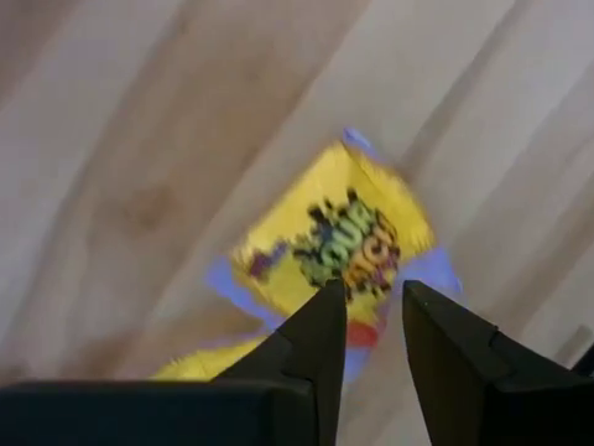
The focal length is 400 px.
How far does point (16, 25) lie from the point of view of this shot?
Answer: Point (16, 25) sits about 11.1 cm away.
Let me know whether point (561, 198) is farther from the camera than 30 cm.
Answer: no
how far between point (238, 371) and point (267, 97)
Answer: Around 9.4 cm.
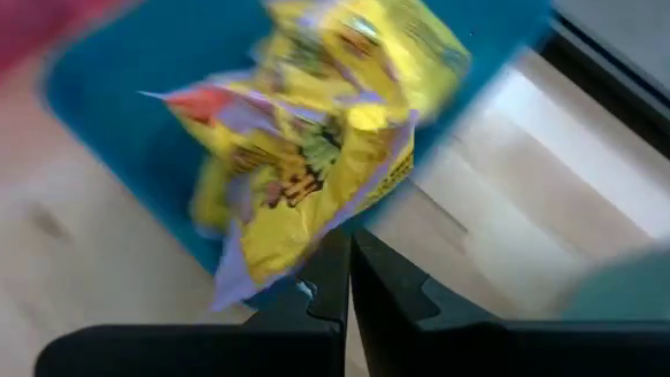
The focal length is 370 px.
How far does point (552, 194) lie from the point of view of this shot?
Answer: Point (552, 194) sits about 21.6 cm away.
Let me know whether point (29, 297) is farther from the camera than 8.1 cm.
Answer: yes
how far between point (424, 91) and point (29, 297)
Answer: Around 20.7 cm.
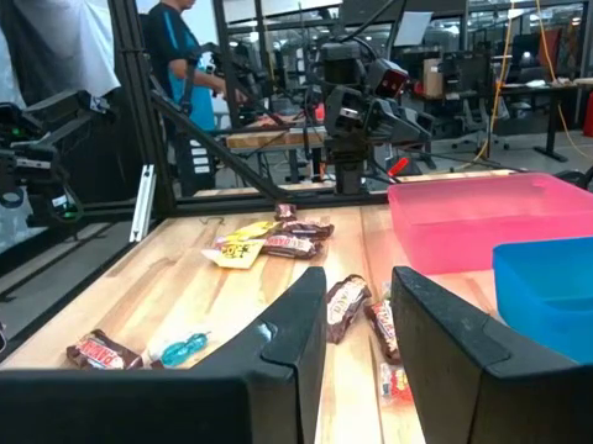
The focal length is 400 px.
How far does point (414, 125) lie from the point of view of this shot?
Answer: Point (414, 125) sits about 54.4 cm away.
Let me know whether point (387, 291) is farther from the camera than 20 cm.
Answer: yes
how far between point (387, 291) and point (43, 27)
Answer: Around 298.2 cm.
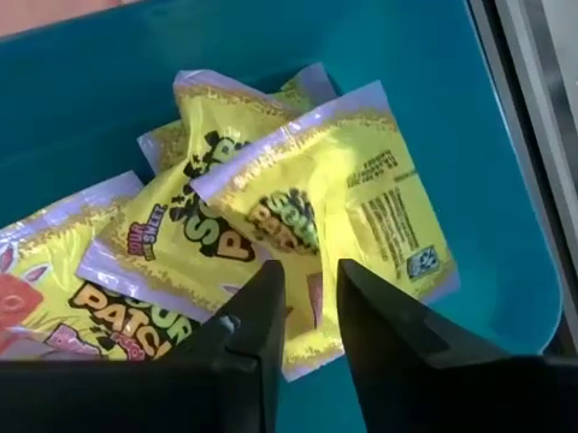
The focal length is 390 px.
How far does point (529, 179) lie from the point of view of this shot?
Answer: Point (529, 179) sits about 17.9 cm away.
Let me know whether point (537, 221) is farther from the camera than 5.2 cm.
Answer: yes
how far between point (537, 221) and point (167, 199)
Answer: Around 11.0 cm.
